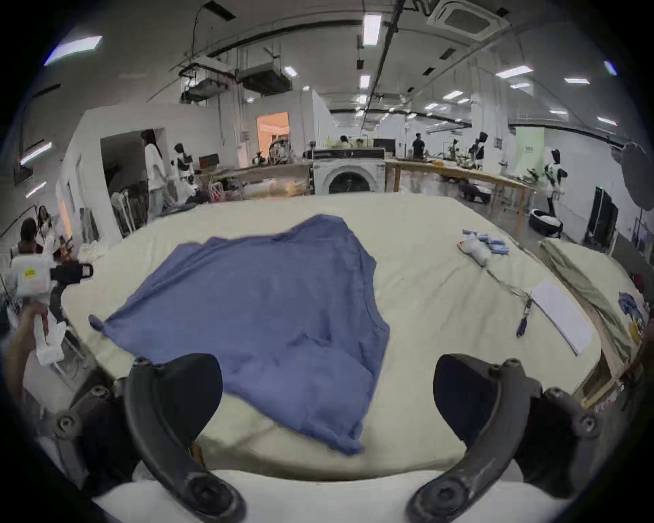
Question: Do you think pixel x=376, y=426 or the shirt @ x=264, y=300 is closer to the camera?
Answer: Pixel x=376, y=426

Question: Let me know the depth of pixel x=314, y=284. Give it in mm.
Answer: 364 mm

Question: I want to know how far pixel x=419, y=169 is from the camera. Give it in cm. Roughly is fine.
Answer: 137 cm

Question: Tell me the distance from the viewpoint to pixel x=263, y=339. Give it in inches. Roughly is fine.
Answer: 10 in

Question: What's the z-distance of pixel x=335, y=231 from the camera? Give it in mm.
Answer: 540 mm

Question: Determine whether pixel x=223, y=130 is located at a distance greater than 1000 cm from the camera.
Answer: No

